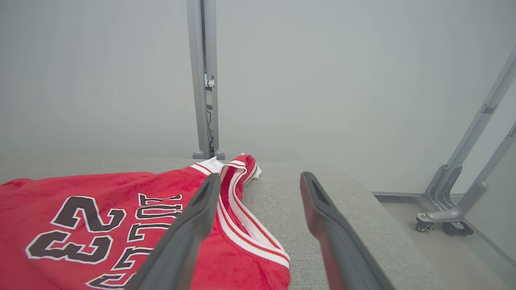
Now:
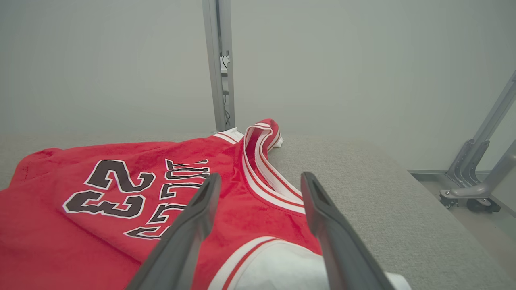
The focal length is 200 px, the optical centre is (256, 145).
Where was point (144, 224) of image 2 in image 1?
[109, 270]
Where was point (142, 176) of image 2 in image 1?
[112, 213]
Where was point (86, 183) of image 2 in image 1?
[52, 222]
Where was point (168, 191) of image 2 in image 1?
[137, 233]
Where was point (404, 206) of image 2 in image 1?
[373, 246]
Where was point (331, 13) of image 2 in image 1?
[313, 45]
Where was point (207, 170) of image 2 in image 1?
[179, 208]
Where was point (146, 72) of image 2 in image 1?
[129, 92]
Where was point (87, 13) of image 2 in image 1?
[71, 32]
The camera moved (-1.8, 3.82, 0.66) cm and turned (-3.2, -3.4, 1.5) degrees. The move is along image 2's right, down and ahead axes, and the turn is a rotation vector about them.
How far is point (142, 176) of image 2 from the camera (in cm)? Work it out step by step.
In image 1: (112, 213)
Lens distortion: small
Without the rotation = (112, 213) rotated by (3.2, 3.4, -1.5) degrees = (133, 202)
Shift in y = 202 - 176 = 26 px
Pixels from centre = 202 - 145 = 57 px
Depth = (focal length * move down - pixels from centre * move ahead) / shift = (200 * 3.82 - 57 * 0.66) / 26 = (764 - 37.62) / 26 = 726.38 / 26 = 27.9 cm
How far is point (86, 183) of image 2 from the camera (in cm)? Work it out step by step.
In image 1: (52, 222)
Lens distortion: too large to triangulate
Estimated depth ≈ 23.8 cm
